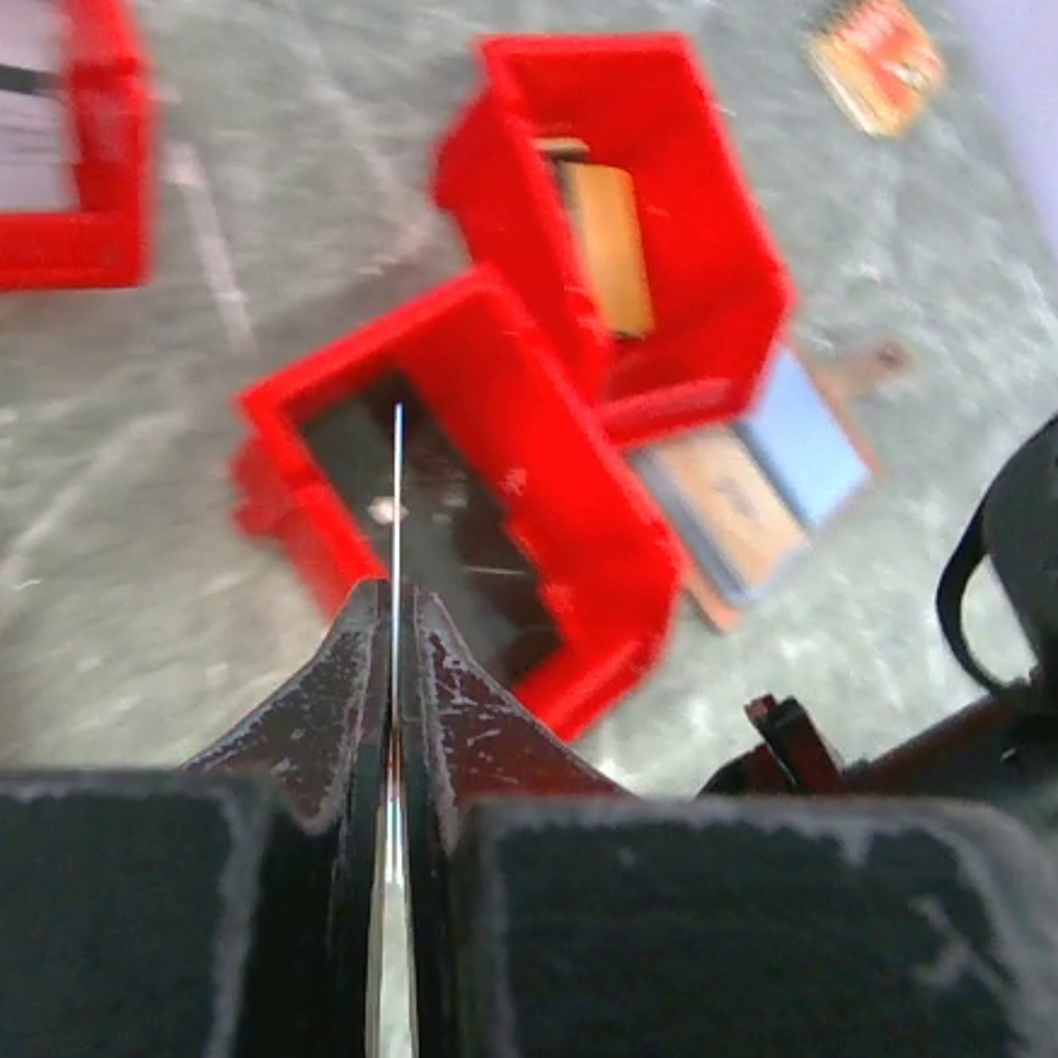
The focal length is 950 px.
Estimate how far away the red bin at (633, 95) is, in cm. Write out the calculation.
Actual size ≈ 18.7 cm
Opposite edges: (528, 37), (689, 427)
Size in pixels = √((689 - 528)² + (427 - 37)²) = 422 px
Distance = focal length · actual size / size in pixels = 950 · 18.7 / 422 = 42.1 cm
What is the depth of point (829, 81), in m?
0.609
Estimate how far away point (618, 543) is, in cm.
37.9
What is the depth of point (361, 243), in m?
0.436
